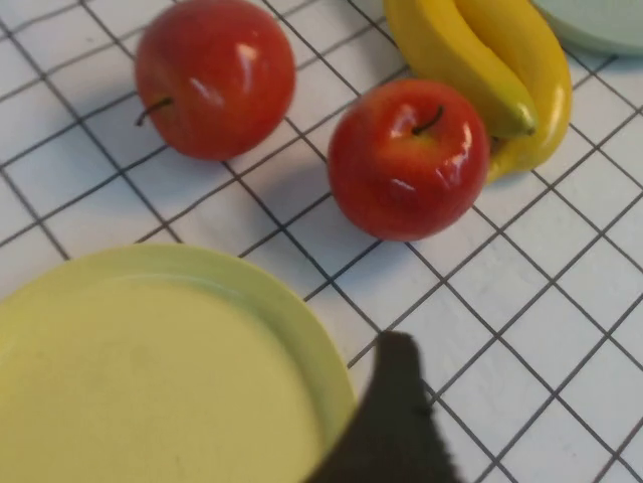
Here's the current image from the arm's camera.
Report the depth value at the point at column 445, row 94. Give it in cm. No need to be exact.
28 cm

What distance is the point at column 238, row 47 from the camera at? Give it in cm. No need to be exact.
28 cm

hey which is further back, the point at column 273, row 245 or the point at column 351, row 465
the point at column 273, row 245

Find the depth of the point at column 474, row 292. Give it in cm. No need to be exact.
33 cm

